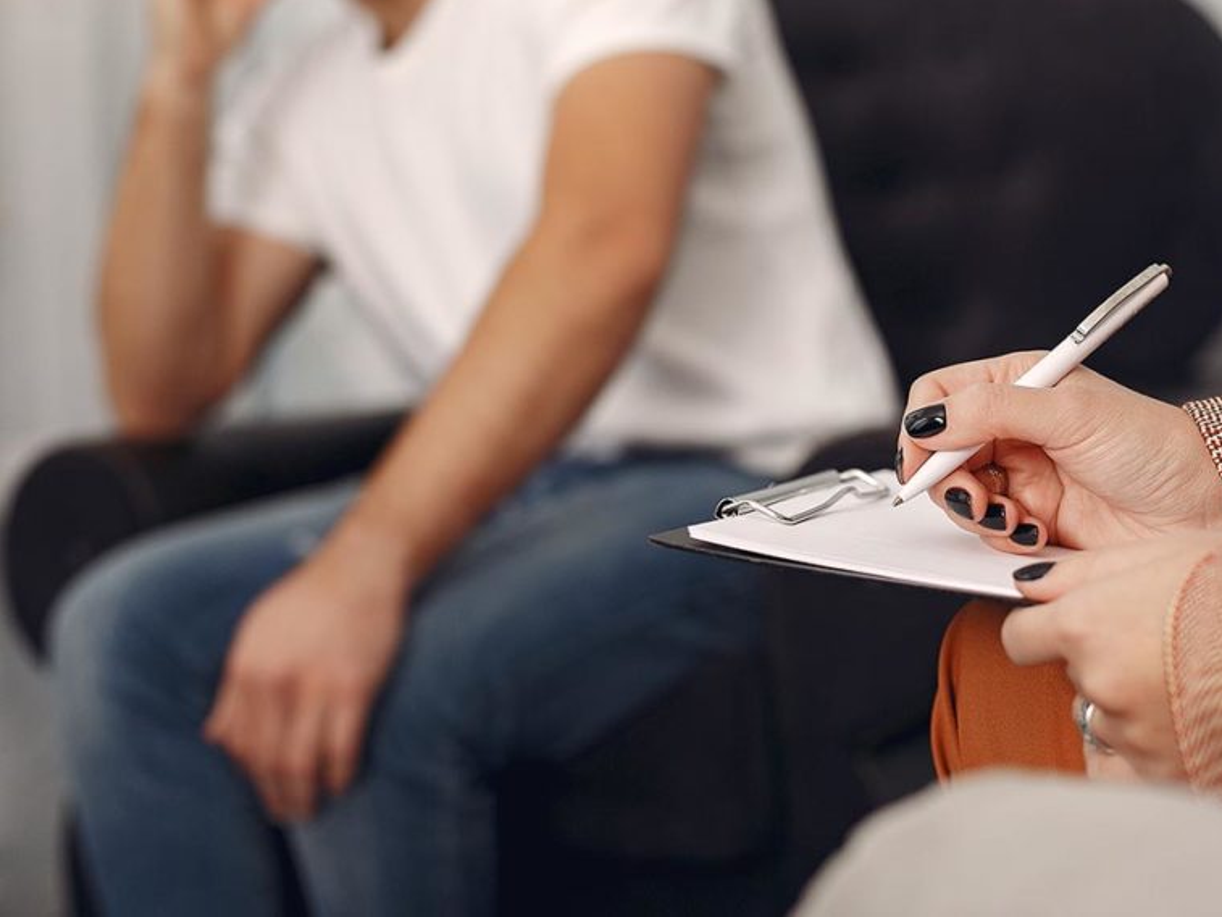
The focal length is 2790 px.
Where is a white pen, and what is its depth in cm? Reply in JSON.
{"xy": [1053, 365], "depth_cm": 117.6}
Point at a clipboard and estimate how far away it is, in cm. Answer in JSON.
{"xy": [853, 535], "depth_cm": 115.3}
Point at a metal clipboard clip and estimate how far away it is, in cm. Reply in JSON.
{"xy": [804, 488], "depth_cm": 124.2}
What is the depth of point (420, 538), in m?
1.848
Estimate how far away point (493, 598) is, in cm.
182.7
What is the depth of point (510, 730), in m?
1.808
